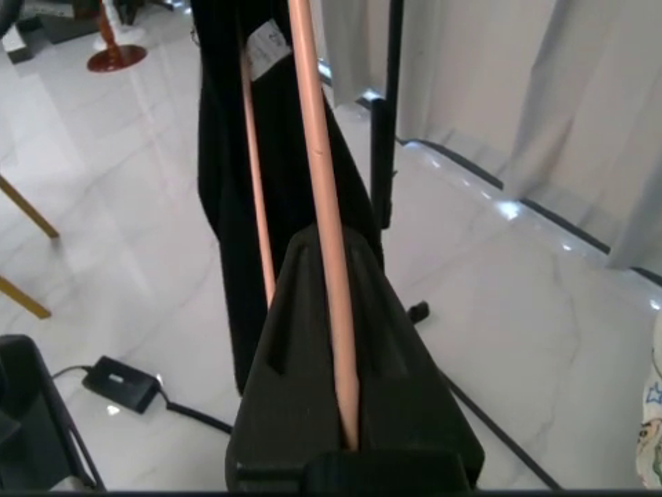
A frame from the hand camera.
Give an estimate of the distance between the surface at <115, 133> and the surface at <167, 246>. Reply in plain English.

The distance is about 0.93 meters.

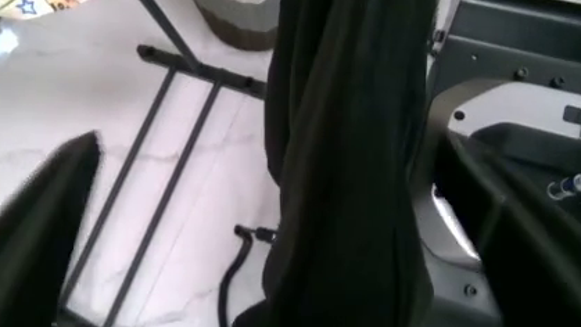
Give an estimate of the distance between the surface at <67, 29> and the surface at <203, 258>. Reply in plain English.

The distance is about 0.85 meters.

